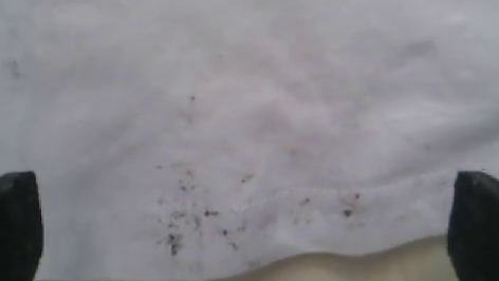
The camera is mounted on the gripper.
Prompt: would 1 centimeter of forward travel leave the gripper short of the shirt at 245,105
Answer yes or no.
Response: Yes.

